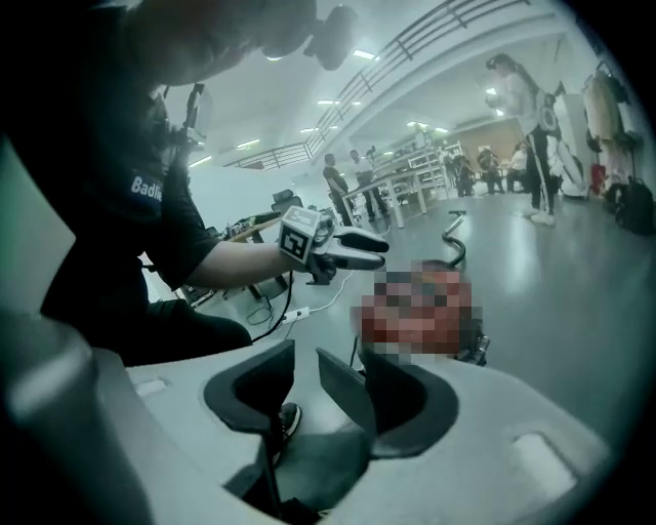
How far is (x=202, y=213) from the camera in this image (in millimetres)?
2671

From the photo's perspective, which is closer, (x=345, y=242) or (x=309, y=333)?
(x=345, y=242)

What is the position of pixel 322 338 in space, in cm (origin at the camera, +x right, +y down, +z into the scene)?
(-4.2, 43.1, 82.6)

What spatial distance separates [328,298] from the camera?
3.878 feet

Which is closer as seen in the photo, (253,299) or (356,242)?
(356,242)

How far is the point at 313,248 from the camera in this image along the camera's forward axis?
27.8 cm

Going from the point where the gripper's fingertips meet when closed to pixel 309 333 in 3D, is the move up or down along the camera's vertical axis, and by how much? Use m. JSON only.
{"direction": "down", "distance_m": 0.386}

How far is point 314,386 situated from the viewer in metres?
0.576

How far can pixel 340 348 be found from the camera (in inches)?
28.45

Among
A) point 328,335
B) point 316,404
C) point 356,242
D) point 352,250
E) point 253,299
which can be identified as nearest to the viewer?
point 352,250

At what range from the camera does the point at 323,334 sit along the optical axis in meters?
0.853

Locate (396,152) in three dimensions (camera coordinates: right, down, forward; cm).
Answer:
(164.3, -274.8, 317.1)

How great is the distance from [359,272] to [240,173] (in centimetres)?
393.5

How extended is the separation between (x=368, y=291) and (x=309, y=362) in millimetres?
603

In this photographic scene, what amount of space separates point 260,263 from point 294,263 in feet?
0.236

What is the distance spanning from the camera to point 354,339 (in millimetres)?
735

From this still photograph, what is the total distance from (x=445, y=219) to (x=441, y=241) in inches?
28.24

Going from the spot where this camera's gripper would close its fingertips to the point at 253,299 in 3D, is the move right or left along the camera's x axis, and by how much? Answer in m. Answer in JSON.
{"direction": "left", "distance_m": 0.923}

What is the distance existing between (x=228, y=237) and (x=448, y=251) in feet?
6.374

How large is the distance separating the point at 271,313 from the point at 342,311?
70.4cm

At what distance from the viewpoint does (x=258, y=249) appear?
1.028ft

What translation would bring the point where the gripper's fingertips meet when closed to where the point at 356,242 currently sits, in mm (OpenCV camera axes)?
(65, -98, 226)

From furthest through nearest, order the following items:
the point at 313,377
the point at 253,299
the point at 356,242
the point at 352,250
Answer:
the point at 253,299 → the point at 313,377 → the point at 356,242 → the point at 352,250

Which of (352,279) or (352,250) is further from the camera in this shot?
(352,279)

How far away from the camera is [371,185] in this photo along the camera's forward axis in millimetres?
2040

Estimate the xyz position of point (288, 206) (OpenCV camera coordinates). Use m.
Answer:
(-0.628, -0.863, 2.235)

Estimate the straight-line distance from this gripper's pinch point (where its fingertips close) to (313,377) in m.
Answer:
0.701
